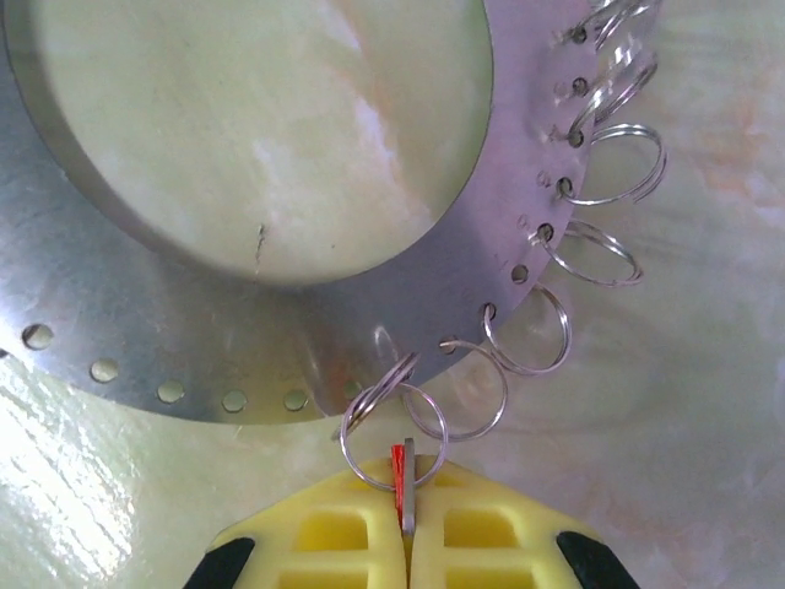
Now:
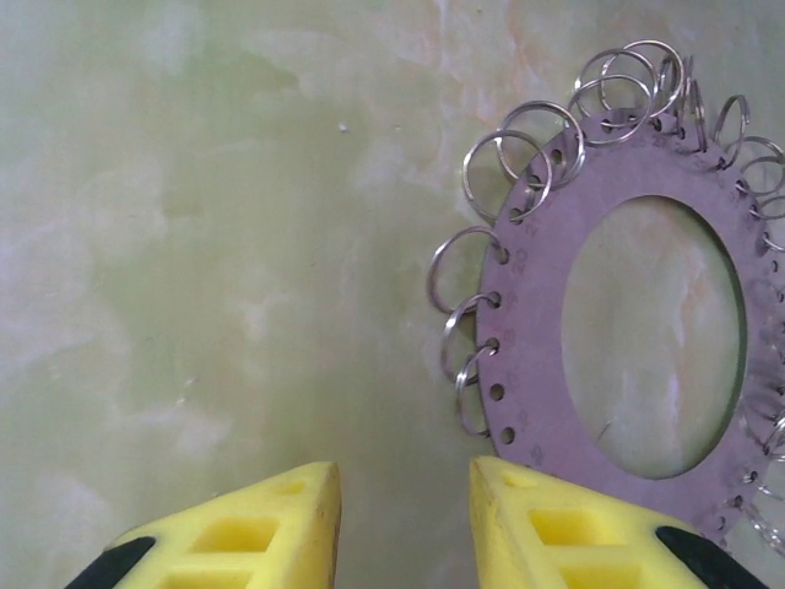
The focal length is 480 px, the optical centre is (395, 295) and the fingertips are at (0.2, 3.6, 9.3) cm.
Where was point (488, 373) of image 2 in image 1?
out of view
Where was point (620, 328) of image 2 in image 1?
[208, 79]
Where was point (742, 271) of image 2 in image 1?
out of view
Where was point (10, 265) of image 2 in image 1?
out of view
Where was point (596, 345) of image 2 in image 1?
[175, 127]
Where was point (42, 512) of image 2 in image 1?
out of view
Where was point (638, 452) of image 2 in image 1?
[343, 242]
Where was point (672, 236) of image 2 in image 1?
out of view
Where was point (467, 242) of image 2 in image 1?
out of view
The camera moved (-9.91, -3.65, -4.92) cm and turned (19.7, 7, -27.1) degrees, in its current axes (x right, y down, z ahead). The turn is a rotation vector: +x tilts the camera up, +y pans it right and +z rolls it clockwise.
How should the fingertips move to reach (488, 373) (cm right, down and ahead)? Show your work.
In image 1: out of view, so can't triangulate
Estimated depth ≈ 12.5 cm
Right of the camera = (x − centre x) × depth / focal length = (488 − 395) × 12.5 / 480 = 2.4 cm
Down from the camera = (y − centre y) × depth / focal length = (373 − 295) × 12.5 / 480 = 2.0 cm
From the fingertips = (right, down, depth) − fingertips = (2.4, 2.0, 12.5) − (0.2, 3.6, 9.3) = (2.2, -1.6, 3.2) cm
Between the fingers? no
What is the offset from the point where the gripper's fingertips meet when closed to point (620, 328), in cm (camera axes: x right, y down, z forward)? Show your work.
In image 1: (208, 79)
Lens distortion: small
Without the rotation = (208, 79) rotated by (-19.7, -7, 27.1) degrees = (241, 179)
Parallax in x = 241 − 620 = -379 px
Pixels from centre = 241 − 395 = -154 px
Depth = (focal length × move right − pixels from centre × move ahead) / parallax = (480 × (-9.91) − (-154) × (-4.92)) / (-379) = (-4756.8 − 757.68) / (-379) = -5514.48 / (-379) = 14.6 cm
Right of the camera = (x − centre x) × depth / focal length = (620 − 395) × 14.6 / 480 = 6.8 cm
Down from the camera = (y − centre y) × depth / focal length = (328 − 295) × 14.6 / 480 = 1.0 cm
From the fingertips = (right, down, depth) − fingertips = (6.8, 1.0, 14.6) − (0.2, 3.6, 9.3) = (6.6, -2.6, 5.3) cm
Between the fingers? no
